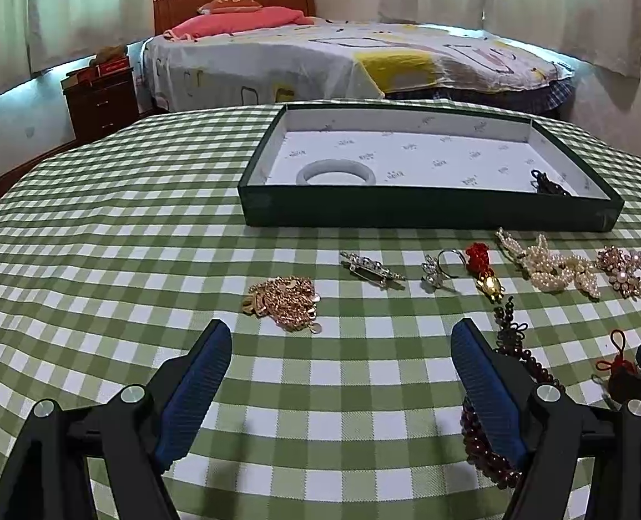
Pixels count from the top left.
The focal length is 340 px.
[request] Would you say the bed @ column 342, row 56 sits under 20 cm away from the camera? Format: JSON
[reply] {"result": false}
[request] I need the actual distance from the green checked cloth @ column 65, row 267 to the dark green tray @ column 425, row 214, not the on-screen one. (in centimetres) Round it. Format: JSON
[reply] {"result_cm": 29}
[request] Say the depth of the silver brooch @ column 370, row 267. (in centimetres) Round it. Format: JSON
[reply] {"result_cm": 20}
[request] What distance is the green checked cloth @ column 65, row 267 from the camera at, in centimetres? Round it. Format: JSON
[reply] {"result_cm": 22}
[request] Kindly provide the distance between the spot at pixel column 451, row 421 and the nightstand @ column 104, row 101. (in centimetres) Round it. Format: JSON
[reply] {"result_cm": 222}
[request] Which is closer to where the photo was taken from, the dark green tray @ column 425, row 214 or the nightstand @ column 104, row 101? Format: JSON
[reply] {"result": "dark green tray"}
[request] Order the spot at pixel column 87, row 66 and the spot at pixel column 451, row 421 by distance to the camera: which is closest? Format: JSON
[reply] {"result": "spot at pixel column 451, row 421"}
[request] Distance to the spot at pixel column 605, row 85 exceeds distance to the spot at pixel column 288, row 463 by how much, in centimetres? Round it. Format: JSON
[reply] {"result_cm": 94}
